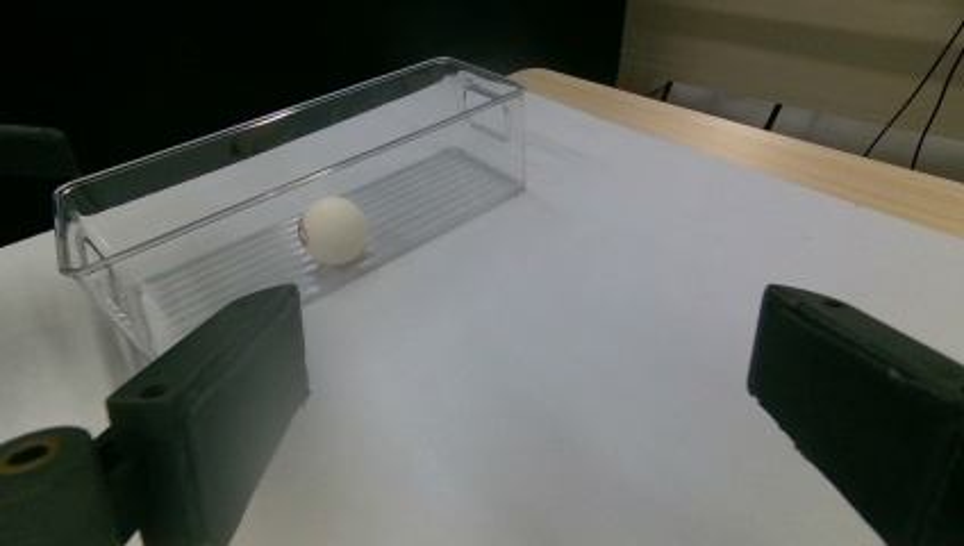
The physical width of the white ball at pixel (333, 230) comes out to 36 mm.
